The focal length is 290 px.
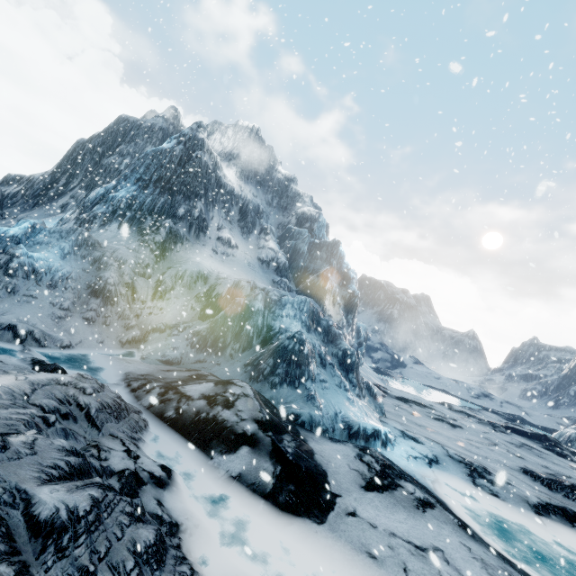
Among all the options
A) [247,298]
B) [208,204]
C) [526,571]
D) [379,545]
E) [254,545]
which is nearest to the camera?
[254,545]

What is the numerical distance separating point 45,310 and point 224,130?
37573mm

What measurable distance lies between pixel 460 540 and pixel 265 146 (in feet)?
153

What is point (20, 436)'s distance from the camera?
12.6 ft

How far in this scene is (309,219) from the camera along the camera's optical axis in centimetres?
3791

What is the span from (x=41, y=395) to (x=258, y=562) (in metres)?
5.34

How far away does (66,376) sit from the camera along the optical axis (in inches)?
271

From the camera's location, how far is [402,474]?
335 inches

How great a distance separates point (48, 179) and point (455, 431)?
4570 centimetres

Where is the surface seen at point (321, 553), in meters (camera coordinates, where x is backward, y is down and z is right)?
(-5.37, 4.96, 0.63)

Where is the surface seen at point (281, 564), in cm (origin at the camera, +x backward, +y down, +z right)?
(-500, 480, -12)

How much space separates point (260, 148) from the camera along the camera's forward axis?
42.6 meters

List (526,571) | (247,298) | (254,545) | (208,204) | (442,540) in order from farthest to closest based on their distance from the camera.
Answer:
1. (208,204)
2. (247,298)
3. (526,571)
4. (442,540)
5. (254,545)

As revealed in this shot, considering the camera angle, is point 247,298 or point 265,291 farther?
point 265,291

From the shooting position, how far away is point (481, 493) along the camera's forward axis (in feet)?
34.9

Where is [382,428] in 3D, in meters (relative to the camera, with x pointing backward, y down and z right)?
(-11.70, 5.72, 3.86)

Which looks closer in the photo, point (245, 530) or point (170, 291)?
point (245, 530)

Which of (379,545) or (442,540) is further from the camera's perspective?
(442,540)

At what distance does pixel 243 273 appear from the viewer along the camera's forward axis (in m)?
25.1

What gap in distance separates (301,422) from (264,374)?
9.65 feet

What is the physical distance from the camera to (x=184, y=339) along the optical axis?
571 inches

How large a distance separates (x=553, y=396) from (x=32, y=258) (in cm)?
9207

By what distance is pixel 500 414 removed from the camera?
3681cm
